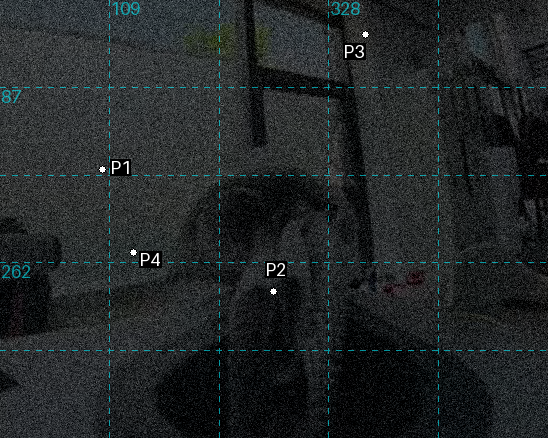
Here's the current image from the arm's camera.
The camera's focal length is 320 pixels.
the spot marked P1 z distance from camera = 1.4 m
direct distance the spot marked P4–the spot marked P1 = 0.4 m
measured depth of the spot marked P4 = 1.6 m
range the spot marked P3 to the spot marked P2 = 2.5 m
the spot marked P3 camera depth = 2.1 m
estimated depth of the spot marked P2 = 0.1 m
